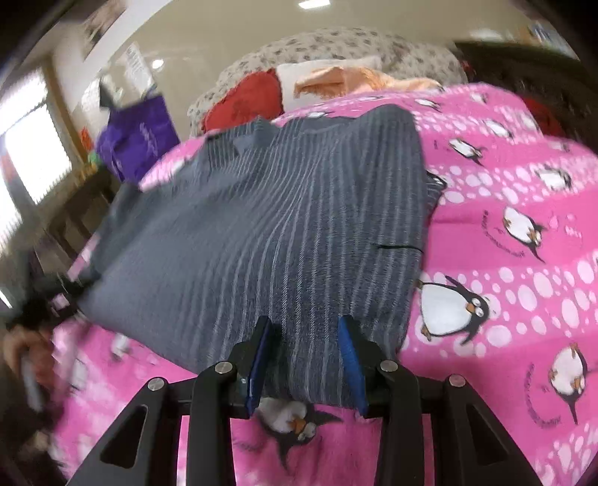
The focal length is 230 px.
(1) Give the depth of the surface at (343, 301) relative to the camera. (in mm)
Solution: 117 mm
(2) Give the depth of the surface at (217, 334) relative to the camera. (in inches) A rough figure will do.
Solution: 5 in
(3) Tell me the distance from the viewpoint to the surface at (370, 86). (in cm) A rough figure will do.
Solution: 52 cm
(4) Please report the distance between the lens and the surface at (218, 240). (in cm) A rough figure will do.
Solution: 16 cm
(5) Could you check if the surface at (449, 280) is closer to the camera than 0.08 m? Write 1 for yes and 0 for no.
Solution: 0
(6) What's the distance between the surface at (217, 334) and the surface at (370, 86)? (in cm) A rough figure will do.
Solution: 75 cm
